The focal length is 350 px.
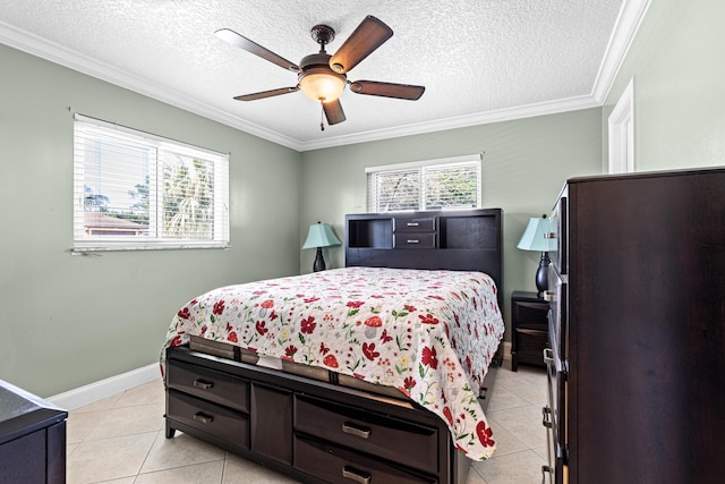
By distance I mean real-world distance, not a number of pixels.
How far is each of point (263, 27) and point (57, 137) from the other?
1673 mm

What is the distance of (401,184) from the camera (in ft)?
14.0

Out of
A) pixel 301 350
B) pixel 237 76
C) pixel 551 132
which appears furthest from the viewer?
pixel 551 132

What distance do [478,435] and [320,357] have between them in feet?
2.49

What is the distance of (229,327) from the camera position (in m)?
1.96

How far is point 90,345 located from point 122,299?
39cm

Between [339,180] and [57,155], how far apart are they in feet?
9.33

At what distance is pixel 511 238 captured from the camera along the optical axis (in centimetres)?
362

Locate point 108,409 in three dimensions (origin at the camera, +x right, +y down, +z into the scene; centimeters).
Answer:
(-186, 122, 254)

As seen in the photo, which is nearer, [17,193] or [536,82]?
[17,193]

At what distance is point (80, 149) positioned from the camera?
8.54 ft

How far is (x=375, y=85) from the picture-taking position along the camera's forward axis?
221 centimetres

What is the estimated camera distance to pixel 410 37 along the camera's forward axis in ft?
7.55

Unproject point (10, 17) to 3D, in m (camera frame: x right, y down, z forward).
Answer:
(-2.12, -1.35, 2.10)

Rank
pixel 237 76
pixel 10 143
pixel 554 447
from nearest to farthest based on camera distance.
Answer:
pixel 554 447, pixel 10 143, pixel 237 76

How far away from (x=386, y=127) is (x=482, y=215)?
1557 mm

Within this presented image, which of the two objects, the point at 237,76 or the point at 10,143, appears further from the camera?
the point at 237,76

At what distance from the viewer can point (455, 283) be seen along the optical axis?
2492 millimetres

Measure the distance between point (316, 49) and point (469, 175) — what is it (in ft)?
7.11

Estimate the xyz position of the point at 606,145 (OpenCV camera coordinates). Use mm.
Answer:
(2178, -859, 3111)

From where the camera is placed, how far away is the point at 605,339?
2.95ft

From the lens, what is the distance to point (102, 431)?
7.41ft
